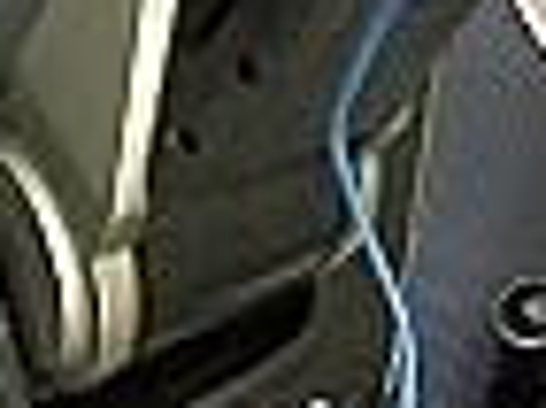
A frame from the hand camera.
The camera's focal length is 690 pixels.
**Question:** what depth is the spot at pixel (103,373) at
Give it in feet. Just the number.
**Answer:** 0.9

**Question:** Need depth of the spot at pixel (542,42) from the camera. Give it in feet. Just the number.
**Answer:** 4.7

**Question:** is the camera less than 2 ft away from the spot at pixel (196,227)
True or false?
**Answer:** true

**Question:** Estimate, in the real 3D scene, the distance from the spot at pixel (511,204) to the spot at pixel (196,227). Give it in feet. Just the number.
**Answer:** 4.0

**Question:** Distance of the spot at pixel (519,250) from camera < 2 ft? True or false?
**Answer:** false

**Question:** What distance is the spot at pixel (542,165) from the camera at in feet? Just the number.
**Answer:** 4.8

